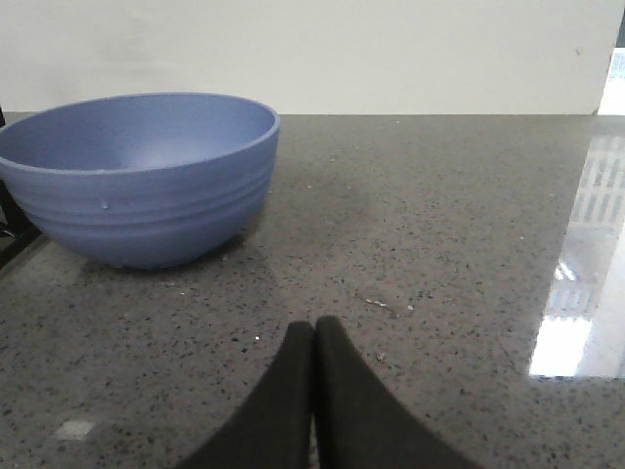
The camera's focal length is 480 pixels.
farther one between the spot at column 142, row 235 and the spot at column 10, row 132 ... the spot at column 10, row 132
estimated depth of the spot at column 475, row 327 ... 226 mm
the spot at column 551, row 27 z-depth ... 498 mm
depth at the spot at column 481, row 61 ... 519 mm
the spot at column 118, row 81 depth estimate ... 556 mm
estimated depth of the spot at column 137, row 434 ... 176 mm
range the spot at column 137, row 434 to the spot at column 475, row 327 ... 151 mm
